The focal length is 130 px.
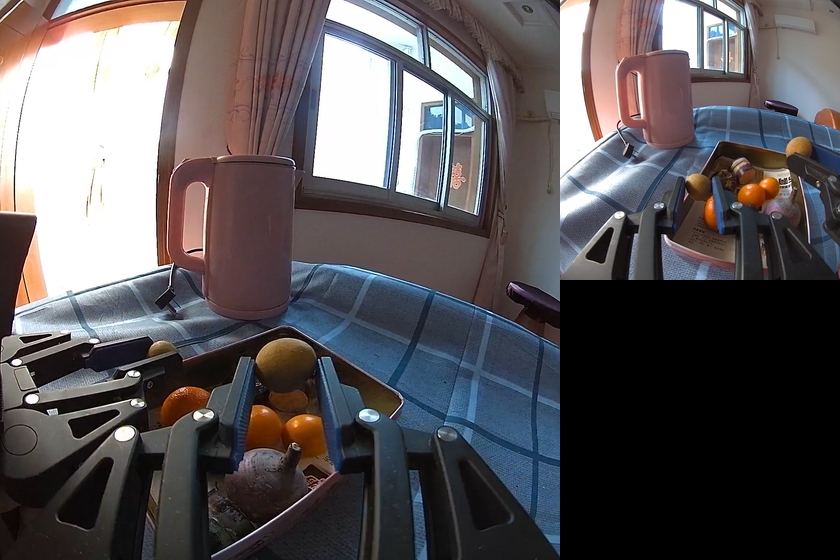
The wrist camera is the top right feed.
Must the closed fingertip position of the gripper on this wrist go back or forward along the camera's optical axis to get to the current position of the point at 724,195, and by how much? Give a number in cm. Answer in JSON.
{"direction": "back", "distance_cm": 4.1}

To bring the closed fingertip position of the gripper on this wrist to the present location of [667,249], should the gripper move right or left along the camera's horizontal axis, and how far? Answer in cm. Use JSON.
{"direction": "left", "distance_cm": 3.6}

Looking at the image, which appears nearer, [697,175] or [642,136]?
[697,175]

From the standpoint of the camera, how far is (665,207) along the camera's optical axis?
0.074 metres

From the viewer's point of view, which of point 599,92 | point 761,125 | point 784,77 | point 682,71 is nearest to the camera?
point 682,71

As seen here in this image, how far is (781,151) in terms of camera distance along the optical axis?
0.299 meters

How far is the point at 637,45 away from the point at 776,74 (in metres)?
2.363

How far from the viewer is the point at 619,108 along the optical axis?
232mm

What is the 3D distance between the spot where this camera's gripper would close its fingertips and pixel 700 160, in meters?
0.137

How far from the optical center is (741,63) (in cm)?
194.2

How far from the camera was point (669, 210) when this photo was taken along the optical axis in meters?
0.072

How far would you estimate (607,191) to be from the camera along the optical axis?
0.153 metres

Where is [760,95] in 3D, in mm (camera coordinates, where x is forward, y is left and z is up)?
(2348, -1205, 897)

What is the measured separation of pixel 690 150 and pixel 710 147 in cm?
4.9

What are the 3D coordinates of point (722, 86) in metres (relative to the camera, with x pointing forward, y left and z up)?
(1.605, -0.302, 0.698)

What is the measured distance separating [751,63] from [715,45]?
2.922ft

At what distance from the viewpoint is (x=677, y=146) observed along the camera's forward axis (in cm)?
31.4

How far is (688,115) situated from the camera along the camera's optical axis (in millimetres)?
320

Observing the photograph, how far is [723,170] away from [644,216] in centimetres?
14.8

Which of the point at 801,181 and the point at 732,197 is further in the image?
the point at 801,181

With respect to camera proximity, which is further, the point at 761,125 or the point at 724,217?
the point at 761,125

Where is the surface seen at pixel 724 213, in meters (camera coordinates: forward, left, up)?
(0.070, -0.015, -0.044)

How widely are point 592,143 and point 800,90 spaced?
9.793 feet

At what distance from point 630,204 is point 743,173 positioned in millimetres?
174

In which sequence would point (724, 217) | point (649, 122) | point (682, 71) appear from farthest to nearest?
point (649, 122) > point (682, 71) > point (724, 217)

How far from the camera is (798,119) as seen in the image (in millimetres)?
370

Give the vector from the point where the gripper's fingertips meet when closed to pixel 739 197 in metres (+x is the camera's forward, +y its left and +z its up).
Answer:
(0.034, -0.056, -0.035)
